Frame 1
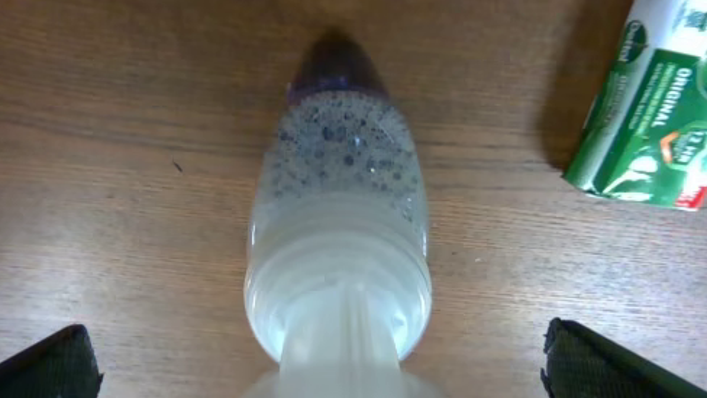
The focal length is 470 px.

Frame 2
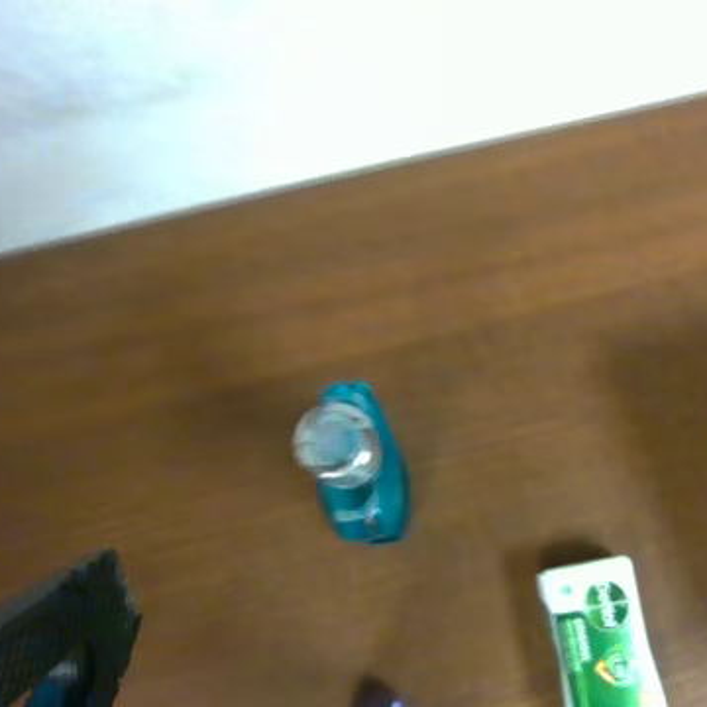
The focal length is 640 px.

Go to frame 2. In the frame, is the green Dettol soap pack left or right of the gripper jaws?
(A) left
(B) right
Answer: B
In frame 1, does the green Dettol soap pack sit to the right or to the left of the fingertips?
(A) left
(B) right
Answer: B
